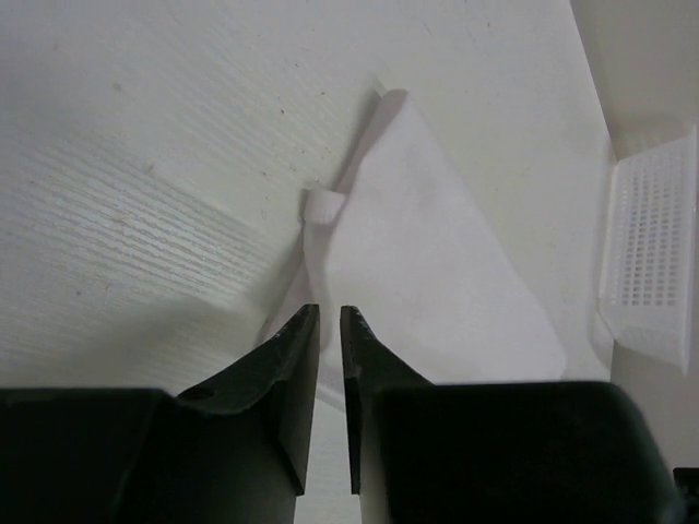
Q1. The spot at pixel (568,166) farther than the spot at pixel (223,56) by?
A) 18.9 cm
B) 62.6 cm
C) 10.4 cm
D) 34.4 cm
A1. D)

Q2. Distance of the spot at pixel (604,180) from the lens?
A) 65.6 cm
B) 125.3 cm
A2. A)

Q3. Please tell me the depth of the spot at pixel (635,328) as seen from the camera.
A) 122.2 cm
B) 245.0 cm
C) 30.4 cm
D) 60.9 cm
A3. D)

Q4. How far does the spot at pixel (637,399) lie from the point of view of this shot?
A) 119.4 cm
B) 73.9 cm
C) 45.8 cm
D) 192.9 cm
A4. B)

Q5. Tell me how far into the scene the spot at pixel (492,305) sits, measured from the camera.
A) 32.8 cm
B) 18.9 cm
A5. A)

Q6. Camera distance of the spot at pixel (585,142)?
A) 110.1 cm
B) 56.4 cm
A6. B)

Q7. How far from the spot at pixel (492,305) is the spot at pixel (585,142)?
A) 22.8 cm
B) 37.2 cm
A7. B)

